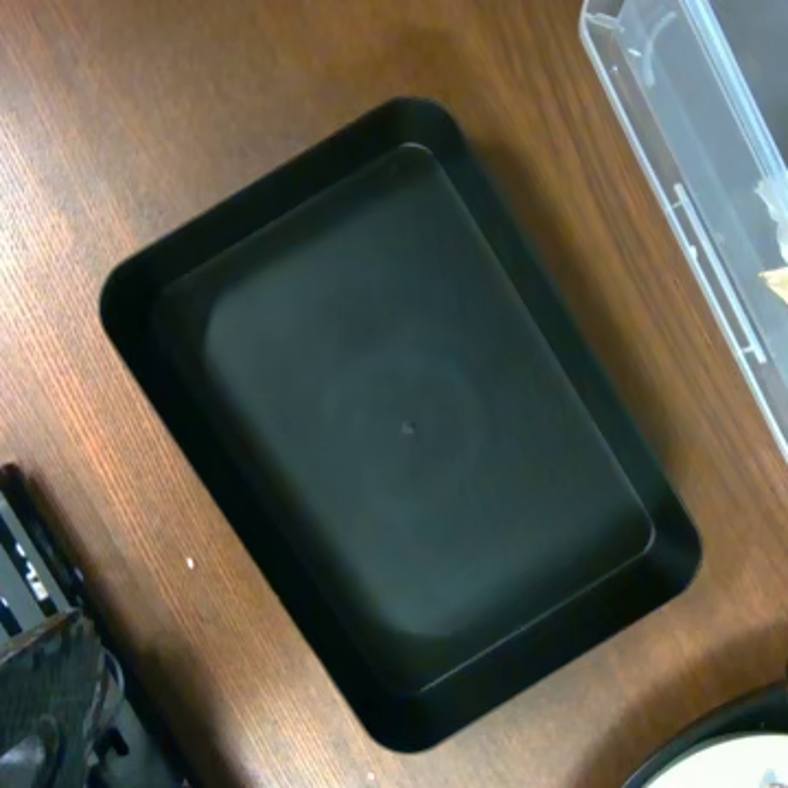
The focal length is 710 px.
Relative to where the hand is now, is the shallow black tray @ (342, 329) left or right?

left

I'd like the distance from the camera to the shallow black tray. (Unit: cm) Just the number.

36.4

